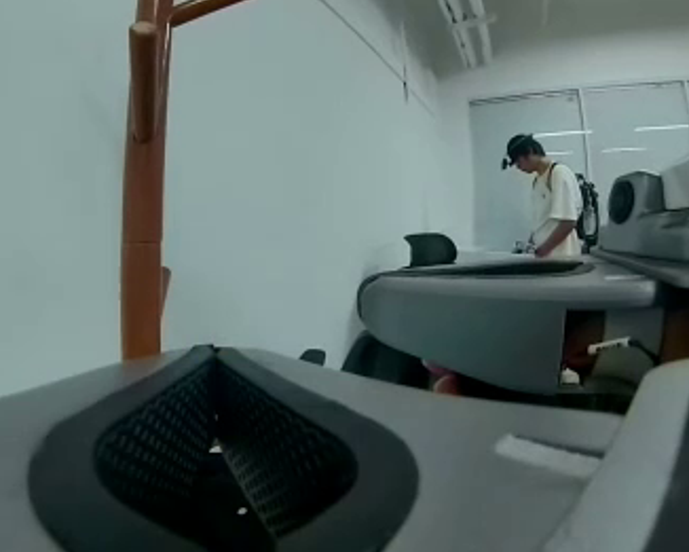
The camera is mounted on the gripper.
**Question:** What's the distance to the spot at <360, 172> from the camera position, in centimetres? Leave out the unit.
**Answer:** 136.2

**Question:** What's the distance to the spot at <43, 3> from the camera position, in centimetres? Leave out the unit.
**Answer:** 23.3

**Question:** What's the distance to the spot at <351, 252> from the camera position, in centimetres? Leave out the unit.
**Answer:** 135.3

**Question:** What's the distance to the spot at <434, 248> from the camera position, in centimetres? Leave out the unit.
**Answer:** 156.5

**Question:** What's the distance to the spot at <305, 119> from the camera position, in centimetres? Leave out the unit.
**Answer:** 96.1

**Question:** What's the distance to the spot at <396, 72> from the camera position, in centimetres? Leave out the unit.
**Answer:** 178.2

